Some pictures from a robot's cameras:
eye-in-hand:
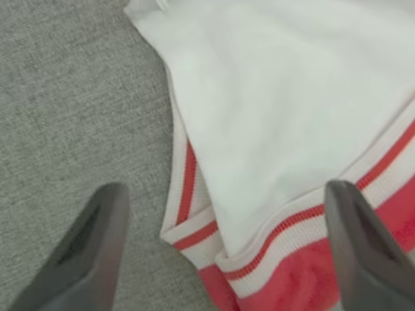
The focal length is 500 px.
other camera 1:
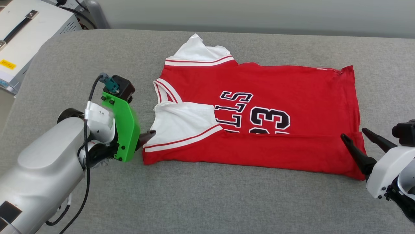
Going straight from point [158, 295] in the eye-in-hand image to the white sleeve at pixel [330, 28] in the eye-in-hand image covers 10.3 centimeters.
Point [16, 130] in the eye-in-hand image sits 15.5 centimeters from the camera.
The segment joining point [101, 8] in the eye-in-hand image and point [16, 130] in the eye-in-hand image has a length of 4.7 centimeters.
